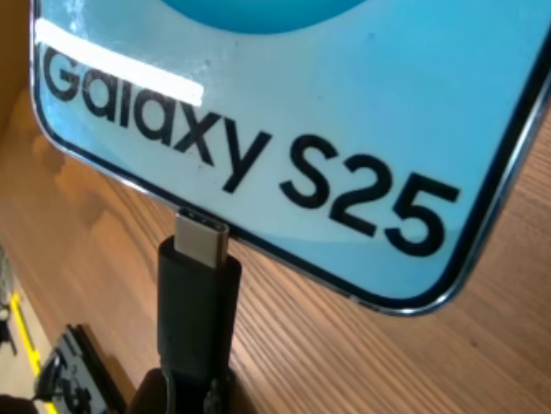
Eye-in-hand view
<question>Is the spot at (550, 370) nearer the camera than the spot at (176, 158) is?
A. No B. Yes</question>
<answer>A</answer>
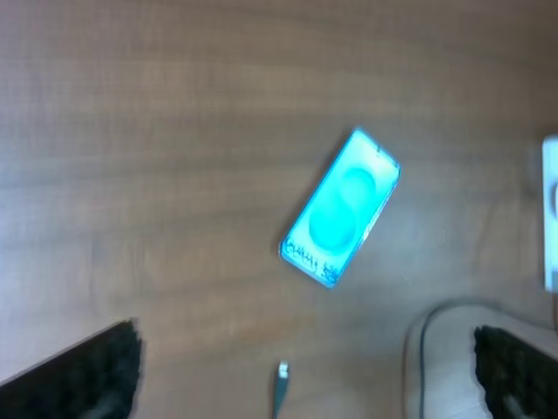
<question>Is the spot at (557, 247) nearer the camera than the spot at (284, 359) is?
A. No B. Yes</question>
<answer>A</answer>
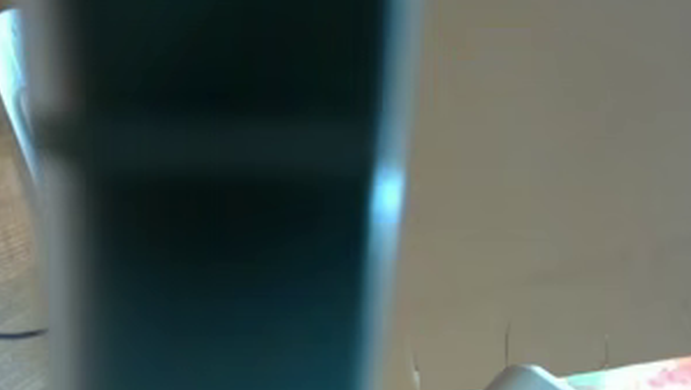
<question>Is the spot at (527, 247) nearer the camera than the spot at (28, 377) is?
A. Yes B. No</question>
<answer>B</answer>
